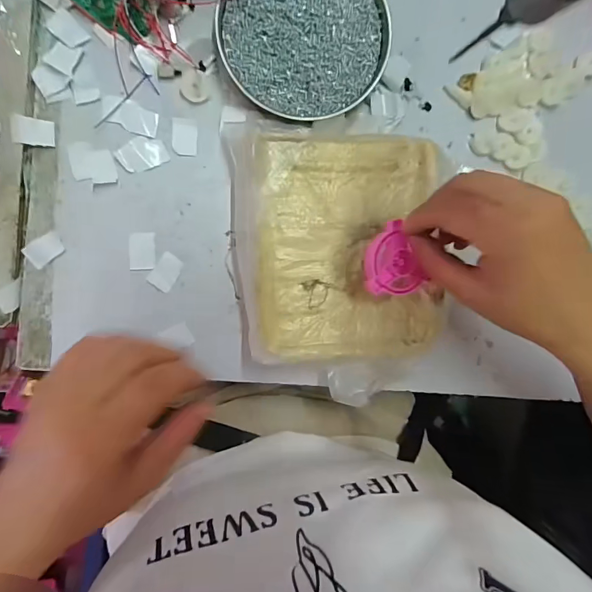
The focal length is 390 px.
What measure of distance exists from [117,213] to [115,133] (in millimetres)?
64

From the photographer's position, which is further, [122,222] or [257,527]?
[122,222]

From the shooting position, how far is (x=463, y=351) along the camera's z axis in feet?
1.213

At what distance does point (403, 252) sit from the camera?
29.5 cm

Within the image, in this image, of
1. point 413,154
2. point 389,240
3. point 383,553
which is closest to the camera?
point 383,553

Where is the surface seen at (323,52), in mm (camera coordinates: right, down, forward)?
(22, -196, 311)

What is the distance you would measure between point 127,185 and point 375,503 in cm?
28.8

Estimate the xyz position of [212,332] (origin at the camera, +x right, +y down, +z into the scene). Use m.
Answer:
(-0.071, 0.031, 0.332)

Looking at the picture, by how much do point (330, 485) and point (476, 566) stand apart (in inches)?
3.26

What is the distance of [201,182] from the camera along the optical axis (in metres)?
0.323

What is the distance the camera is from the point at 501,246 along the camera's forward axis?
0.218 metres

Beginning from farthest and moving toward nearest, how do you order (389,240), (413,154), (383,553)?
(413,154)
(389,240)
(383,553)

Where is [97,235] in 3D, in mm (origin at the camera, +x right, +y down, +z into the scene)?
(-161, -49, 311)

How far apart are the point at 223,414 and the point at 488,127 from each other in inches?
13.90

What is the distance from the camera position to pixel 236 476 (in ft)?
0.885

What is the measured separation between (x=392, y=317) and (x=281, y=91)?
0.676 ft

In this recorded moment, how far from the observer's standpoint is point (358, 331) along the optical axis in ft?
1.057

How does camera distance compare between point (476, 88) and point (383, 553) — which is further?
point (476, 88)

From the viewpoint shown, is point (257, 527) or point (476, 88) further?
point (476, 88)

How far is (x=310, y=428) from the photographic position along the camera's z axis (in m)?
0.379

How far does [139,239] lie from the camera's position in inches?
12.45

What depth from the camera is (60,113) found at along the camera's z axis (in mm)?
298

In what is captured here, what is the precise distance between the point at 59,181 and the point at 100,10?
0.135m
